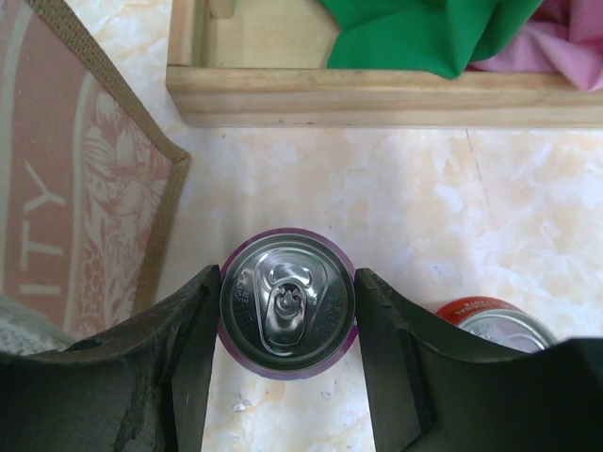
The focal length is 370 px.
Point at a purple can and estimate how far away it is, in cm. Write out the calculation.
Pixel: (287, 303)
Edge pixels: (283, 229), (289, 379)
Apparent span = √((289 - 283)² + (379 - 229)²) = 150 px
Actual span ≈ 5.9 cm
Distance = focal length × actual span / apparent span = 370 × 5.9 / 150 = 14.6 cm
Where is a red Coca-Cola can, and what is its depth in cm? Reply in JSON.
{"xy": [493, 319], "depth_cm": 14.7}
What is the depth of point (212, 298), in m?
0.140
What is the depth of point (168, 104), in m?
0.286
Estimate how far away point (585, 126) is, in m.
0.291
